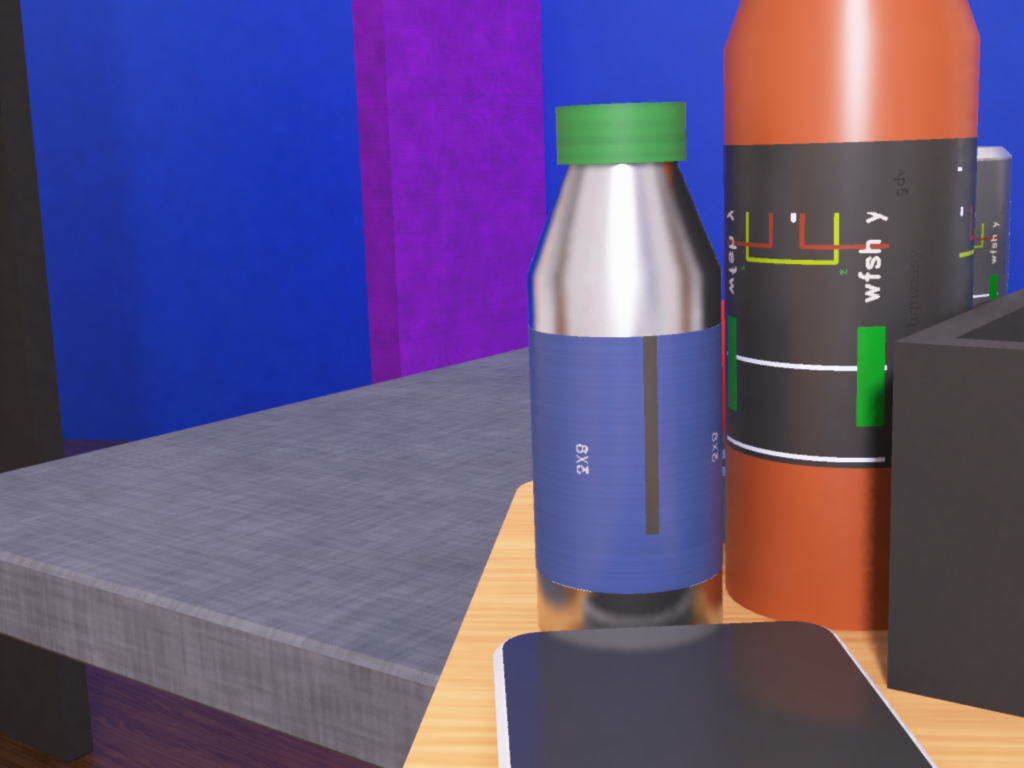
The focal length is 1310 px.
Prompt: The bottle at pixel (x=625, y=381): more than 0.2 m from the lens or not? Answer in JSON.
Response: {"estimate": true}

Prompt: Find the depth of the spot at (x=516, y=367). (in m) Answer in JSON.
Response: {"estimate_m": 0.70}

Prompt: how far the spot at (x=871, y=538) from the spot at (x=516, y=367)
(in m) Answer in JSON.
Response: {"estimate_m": 0.40}

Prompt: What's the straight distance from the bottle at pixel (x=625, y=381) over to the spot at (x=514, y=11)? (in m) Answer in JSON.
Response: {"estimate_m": 2.64}

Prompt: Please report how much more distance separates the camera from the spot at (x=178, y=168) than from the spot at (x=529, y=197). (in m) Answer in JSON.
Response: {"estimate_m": 0.44}

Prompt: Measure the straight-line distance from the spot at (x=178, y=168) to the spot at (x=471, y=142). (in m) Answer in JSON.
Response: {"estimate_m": 0.98}

